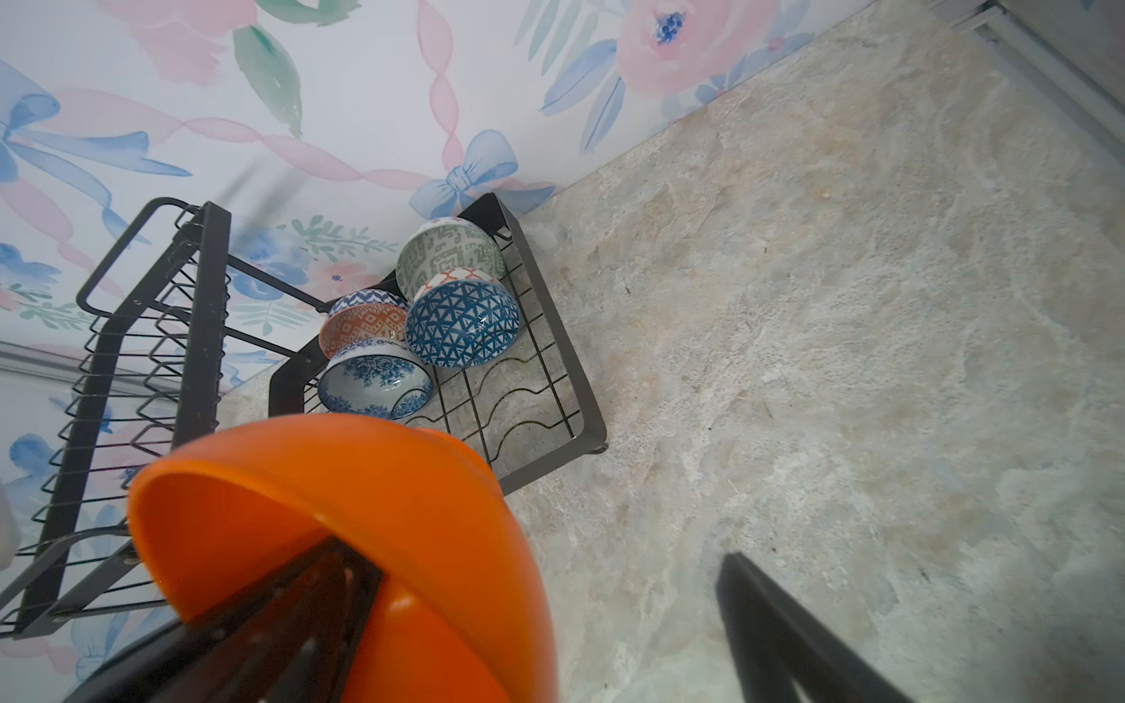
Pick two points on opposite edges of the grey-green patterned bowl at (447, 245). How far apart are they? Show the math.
Real size ≈ 10.6 cm
Edge pixels: (396, 268), (494, 242)
Apparent size = √((494 - 396)² + (268 - 242)²) = 101 px
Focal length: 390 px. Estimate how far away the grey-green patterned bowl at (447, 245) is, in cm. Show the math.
Depth = focal length × real size / apparent size = 390 × 10.6 / 101 = 40.9 cm
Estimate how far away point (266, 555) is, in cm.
12.4
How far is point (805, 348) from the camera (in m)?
0.306
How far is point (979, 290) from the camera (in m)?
0.267
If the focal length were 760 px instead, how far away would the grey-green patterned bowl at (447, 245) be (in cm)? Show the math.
Depth = focal length × real size / apparent size = 760 × 10.6 / 101 = 79.8 cm
